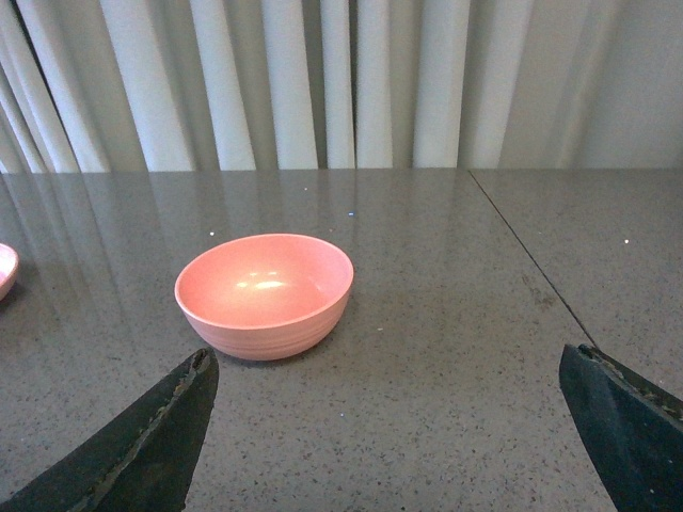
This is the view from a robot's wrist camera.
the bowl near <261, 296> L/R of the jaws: Left
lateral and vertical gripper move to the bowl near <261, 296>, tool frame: 84 mm left; 158 mm down
